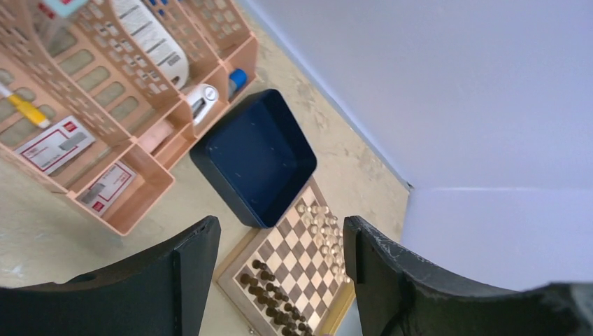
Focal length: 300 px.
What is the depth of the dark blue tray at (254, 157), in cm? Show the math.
Real size ≈ 19.8 cm
Edges: (227, 115), (294, 199)
Size in the image = √((294 − 227)² + (199 − 115)²) = 107 px
Depth = focal length × real size ÷ size in the image = 300 × 19.8 ÷ 107 = 55.5 cm
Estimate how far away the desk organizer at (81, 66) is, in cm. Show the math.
Real size ≈ 21.6 cm
Edges: (129, 35), (129, 232)
Size in the image = 232 − 35 = 197 px
Depth = focal length × real size ÷ size in the image = 300 × 21.6 ÷ 197 = 32.9 cm
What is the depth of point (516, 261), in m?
0.827
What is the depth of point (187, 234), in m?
0.110
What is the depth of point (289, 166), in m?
0.625
